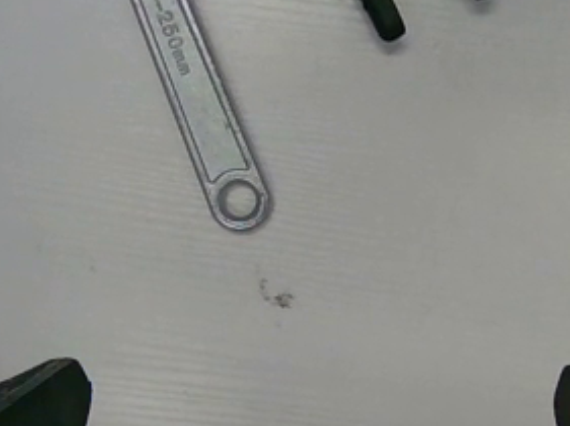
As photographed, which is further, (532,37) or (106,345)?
(106,345)

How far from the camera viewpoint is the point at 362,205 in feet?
1.126

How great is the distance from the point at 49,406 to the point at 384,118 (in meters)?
0.234

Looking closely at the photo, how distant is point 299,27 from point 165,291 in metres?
0.126

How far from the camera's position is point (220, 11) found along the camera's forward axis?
0.341m

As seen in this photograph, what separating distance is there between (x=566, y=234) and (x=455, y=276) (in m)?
0.052

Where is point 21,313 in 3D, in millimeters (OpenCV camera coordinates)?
(-116, 45, 357)

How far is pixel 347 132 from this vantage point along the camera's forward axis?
341 mm

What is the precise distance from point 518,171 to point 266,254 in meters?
0.114

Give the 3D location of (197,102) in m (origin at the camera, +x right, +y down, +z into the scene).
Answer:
(-0.035, -0.045, 0.339)

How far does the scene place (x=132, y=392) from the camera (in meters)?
0.356

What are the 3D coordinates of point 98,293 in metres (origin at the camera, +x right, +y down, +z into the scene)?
(-0.081, 0.036, 0.354)

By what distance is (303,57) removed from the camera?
0.340 meters

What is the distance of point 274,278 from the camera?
1.142ft

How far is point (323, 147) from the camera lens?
34.2cm

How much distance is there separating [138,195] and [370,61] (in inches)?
4.48

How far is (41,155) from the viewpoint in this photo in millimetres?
350

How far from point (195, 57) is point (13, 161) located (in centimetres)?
9.1

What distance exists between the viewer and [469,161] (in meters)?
0.339
